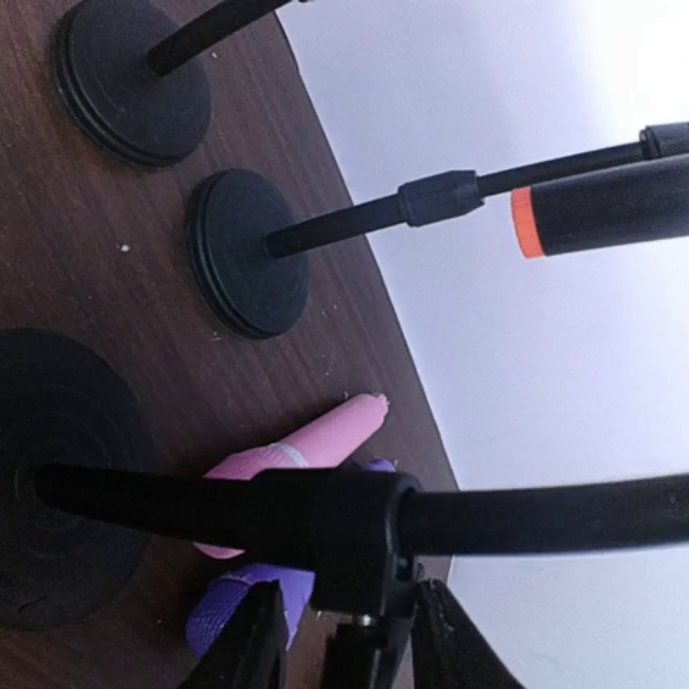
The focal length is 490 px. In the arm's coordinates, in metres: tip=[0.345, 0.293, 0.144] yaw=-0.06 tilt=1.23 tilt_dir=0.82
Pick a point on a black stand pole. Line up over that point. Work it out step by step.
Black stand pole: pixel (128, 75)
Going straight down, the gripper lands at: (69, 558)
Offset right in the image ≈ -0.028 m, ignoring height (the point only appears right of the landing spot because of the viewpoint)
Offset up in the image ≈ 0.216 m
Image right, in the arm's axes = (cos(yaw), sin(yaw)) = (cos(-0.06), sin(-0.06)) = (0.998, -0.060)
Image up, in the arm's axes = (-sin(yaw), cos(yaw)) = (0.060, 0.998)
Move = offset right * image right + offset up * image up = -0.028 * (0.998, -0.060) + 0.216 * (0.060, 0.998) = (-0.015, 0.217) m
Goal = tip + move = (0.345, 0.293) + (-0.015, 0.217) = (0.330, 0.510) m
Distance to move = sqrt((-0.015)^2 + 0.217^2) = 0.218 m
Already lined up (within 0.02 m)? 0.218 >= 0.02, so no
